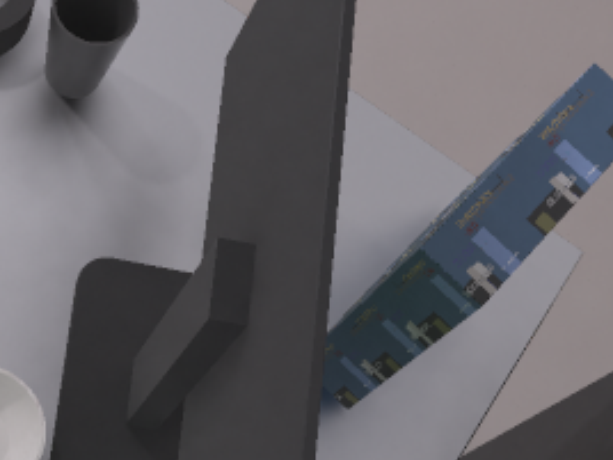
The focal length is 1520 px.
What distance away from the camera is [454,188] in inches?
53.30

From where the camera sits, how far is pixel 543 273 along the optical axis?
1349 millimetres

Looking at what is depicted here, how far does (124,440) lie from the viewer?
3.842 feet

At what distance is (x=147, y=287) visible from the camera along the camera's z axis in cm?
122.4

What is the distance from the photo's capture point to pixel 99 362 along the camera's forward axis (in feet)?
3.898

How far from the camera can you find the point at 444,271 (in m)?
1.013

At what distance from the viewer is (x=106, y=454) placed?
1.163 meters
